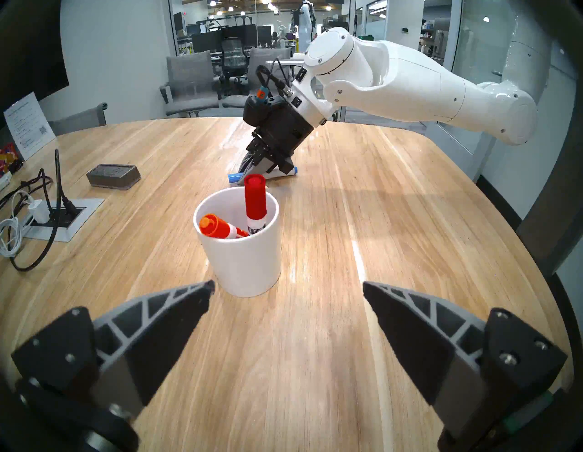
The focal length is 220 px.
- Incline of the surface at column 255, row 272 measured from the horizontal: 90°
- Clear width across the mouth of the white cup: 71 mm
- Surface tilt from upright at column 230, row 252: 1°
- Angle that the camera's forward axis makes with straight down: 47°
